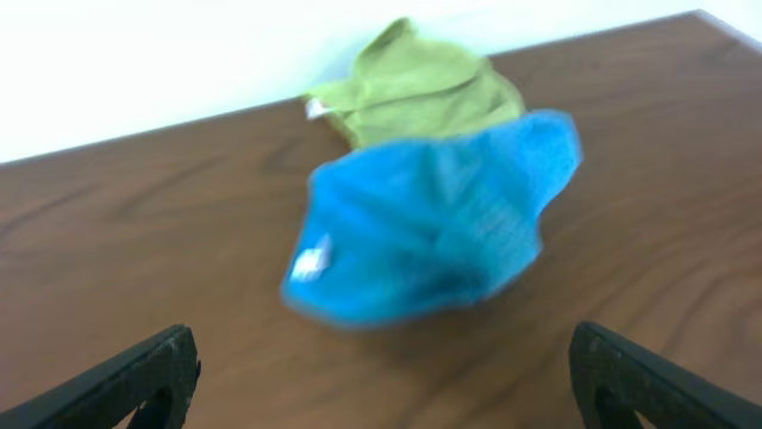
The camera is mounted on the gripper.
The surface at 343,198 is 3.1 cm above the table.
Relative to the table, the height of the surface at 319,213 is 1.7 cm.
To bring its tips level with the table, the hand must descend 15.9 cm.
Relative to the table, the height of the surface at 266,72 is 2.9 cm.
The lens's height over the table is 25.6 cm.
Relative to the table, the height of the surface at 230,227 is 0.0 cm.
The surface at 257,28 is 7.4 cm above the table.
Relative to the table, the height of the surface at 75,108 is 3.3 cm.
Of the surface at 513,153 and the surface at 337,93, the surface at 337,93 is lower.
